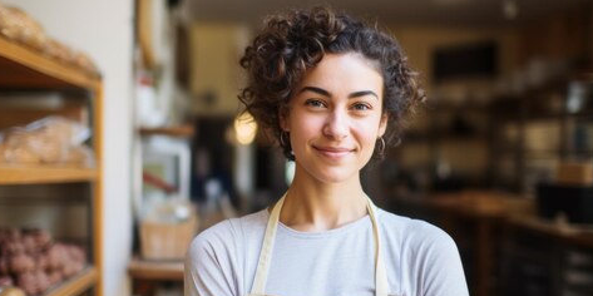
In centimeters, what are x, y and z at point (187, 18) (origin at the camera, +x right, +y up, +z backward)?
(-117, 138, -618)

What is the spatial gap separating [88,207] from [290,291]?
1.21 m

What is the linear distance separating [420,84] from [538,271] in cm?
268

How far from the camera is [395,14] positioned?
20.9 feet

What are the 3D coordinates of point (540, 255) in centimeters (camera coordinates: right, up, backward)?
(147, -65, -343)

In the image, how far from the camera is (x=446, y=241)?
116 cm

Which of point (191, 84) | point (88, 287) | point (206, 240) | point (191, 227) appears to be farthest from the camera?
point (191, 84)

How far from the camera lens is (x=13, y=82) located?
2.01m

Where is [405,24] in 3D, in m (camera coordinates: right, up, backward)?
(1.32, 1.49, -6.96)

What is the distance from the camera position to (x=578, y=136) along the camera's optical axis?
4.84 meters

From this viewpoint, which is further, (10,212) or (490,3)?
(490,3)

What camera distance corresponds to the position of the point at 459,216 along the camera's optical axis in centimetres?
481

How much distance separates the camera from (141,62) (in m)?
2.75

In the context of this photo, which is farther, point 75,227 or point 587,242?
point 587,242

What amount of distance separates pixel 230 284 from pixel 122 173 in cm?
137

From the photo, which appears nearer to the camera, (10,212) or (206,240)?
(206,240)

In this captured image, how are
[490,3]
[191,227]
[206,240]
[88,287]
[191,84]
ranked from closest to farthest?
[206,240] < [88,287] < [191,227] < [490,3] < [191,84]

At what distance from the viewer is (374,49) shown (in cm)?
117

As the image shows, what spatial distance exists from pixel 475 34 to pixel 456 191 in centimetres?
201

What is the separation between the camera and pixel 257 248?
1.19m

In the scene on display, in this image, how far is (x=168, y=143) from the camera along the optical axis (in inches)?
122

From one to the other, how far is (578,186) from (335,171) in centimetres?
243

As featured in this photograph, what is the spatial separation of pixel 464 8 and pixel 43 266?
17.2ft
